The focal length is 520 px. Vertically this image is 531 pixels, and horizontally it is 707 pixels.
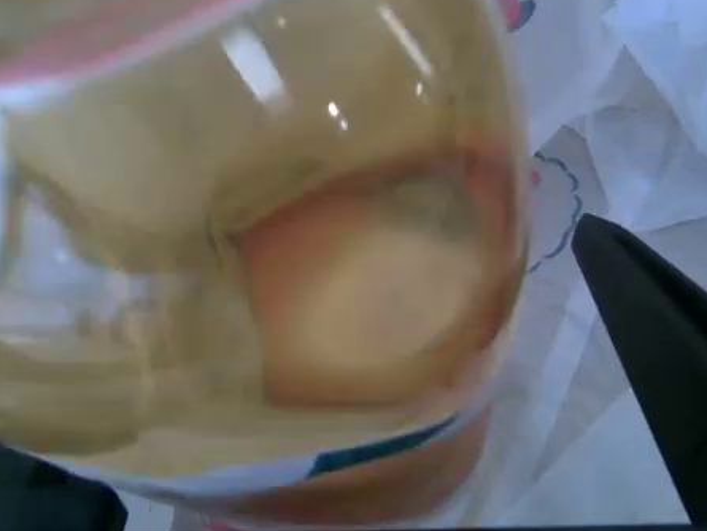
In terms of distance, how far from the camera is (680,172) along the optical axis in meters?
0.195

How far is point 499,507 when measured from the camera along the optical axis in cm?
13.9

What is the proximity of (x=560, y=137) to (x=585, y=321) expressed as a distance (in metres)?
0.078

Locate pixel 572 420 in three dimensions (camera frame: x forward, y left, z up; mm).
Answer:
(149, -62, -44)

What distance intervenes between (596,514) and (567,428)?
0.076 feet

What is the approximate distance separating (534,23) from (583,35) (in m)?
0.025

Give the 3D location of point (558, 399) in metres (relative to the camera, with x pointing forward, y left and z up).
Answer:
(0.153, -0.059, -0.039)

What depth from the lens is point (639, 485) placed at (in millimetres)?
134

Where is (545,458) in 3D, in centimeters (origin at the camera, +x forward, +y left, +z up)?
(14.4, -5.2, -5.3)

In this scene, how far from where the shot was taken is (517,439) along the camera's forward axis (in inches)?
5.85

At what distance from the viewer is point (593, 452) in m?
0.142

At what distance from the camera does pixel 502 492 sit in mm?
141

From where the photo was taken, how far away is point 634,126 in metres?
0.207

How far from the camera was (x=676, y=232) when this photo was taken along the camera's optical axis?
18.2 cm

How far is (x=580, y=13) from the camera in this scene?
185 millimetres
